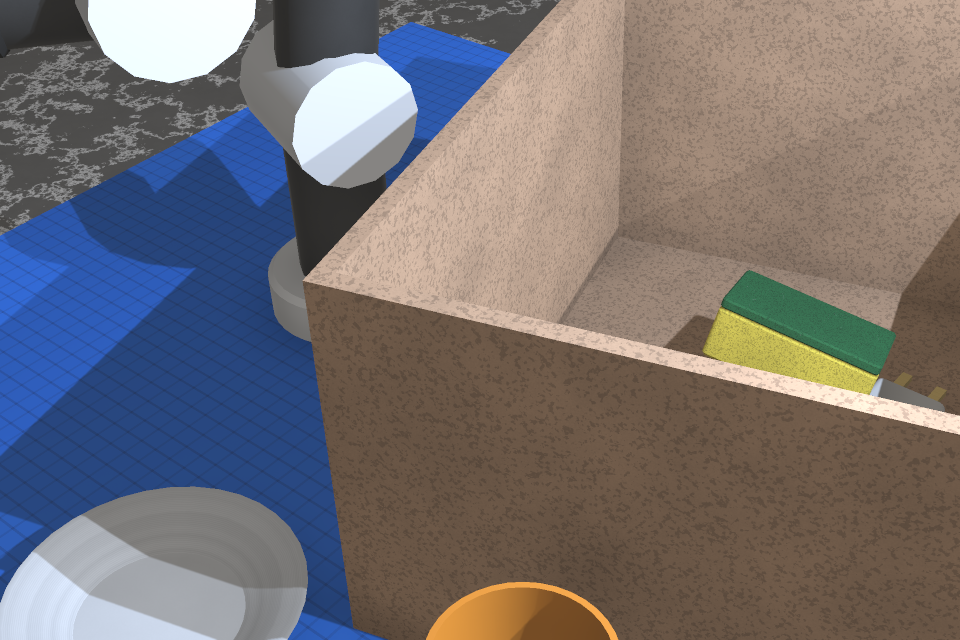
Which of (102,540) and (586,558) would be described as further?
(102,540)

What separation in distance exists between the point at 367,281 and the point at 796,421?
18.2 centimetres

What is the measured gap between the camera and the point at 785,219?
89.0 cm

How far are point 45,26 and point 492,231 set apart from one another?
0.815 ft

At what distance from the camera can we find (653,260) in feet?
3.050

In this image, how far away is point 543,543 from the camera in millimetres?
580

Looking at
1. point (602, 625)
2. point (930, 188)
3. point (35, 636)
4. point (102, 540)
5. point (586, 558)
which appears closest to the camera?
point (602, 625)

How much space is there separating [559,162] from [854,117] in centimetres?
19.4

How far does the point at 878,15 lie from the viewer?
0.785 metres

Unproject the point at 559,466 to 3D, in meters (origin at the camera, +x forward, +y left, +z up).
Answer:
(0.548, -0.033, -0.061)

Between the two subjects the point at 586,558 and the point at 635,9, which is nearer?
the point at 586,558

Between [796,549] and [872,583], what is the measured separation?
3.1 centimetres

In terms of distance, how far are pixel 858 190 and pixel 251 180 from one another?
18.47 inches

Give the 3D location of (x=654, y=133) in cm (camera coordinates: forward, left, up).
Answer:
(89.4, -11.9, 12.7)

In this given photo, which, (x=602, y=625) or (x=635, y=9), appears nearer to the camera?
(x=602, y=625)

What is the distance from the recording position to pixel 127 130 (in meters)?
2.432

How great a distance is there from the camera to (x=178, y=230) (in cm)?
99.1

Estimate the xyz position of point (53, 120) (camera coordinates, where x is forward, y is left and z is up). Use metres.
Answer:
(2.475, 0.803, 0.376)

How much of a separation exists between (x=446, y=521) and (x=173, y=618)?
0.587 ft

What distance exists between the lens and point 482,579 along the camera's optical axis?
24.11 inches

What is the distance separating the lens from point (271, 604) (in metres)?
0.679

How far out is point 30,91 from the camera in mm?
2576

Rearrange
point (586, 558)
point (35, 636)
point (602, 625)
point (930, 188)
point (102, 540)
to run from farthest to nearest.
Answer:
point (930, 188) > point (102, 540) > point (35, 636) > point (586, 558) > point (602, 625)
